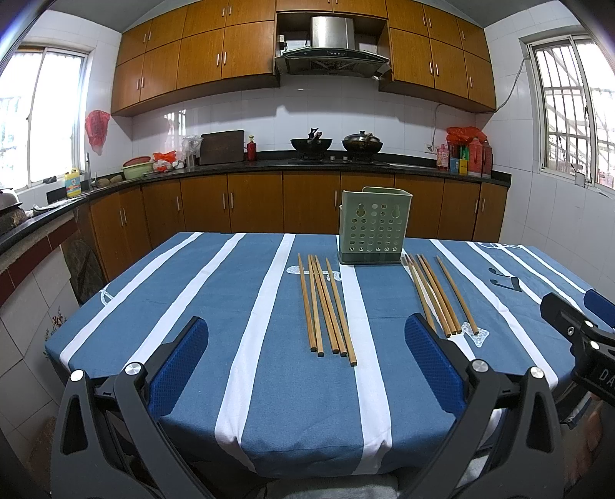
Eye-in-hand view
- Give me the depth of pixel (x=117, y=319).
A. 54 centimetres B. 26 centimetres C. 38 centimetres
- B
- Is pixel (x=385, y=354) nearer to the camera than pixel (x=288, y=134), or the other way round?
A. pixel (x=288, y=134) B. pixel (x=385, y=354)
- B
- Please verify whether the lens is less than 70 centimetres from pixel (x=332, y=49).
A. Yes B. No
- B
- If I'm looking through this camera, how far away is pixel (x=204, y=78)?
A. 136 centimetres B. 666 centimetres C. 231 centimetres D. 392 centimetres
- A
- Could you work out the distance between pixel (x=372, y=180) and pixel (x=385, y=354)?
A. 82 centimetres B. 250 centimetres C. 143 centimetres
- C
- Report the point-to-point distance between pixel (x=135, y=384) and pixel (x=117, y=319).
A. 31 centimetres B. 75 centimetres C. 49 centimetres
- A
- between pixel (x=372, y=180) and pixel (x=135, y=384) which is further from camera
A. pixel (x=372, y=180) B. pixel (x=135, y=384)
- A
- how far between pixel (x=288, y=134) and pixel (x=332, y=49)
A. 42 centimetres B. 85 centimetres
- B
